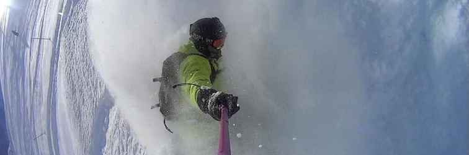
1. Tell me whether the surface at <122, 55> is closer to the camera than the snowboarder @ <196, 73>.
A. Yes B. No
B. No
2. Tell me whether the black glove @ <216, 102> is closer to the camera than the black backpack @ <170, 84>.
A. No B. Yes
B. Yes
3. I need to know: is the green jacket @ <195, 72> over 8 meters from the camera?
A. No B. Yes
A. No
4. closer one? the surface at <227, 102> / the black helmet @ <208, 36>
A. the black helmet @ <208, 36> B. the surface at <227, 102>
B. the surface at <227, 102>
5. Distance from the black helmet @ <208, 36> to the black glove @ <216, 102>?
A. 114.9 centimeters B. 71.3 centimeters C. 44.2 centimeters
B. 71.3 centimeters
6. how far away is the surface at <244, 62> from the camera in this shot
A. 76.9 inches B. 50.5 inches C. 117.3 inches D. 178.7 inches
D. 178.7 inches
